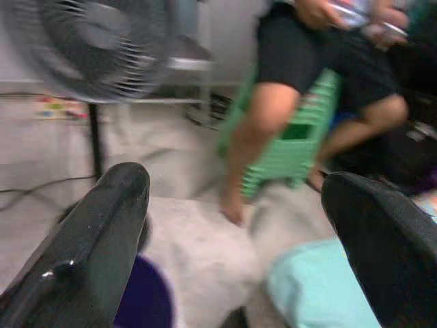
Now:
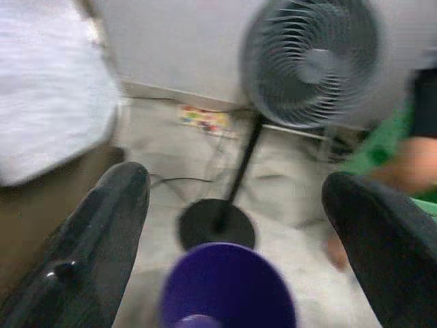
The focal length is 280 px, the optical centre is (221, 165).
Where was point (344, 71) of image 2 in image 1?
[142, 28]
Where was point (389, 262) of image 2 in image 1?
on the gripper
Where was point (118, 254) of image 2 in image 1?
on the gripper
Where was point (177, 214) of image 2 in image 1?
[50, 226]
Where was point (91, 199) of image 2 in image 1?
on the gripper
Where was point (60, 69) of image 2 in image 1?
out of view
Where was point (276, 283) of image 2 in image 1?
[147, 271]
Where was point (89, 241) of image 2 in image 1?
on the gripper
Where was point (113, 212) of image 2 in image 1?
on the gripper
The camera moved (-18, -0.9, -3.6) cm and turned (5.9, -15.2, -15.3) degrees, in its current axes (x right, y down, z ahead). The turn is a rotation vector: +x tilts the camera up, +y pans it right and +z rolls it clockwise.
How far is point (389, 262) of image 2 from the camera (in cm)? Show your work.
Match in image 1: it moves with the camera, so can't triangulate
Estimated depth: about 6.8 cm
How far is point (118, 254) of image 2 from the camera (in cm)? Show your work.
Match in image 1: it moves with the camera, so can't triangulate
Estimated depth: about 7.1 cm
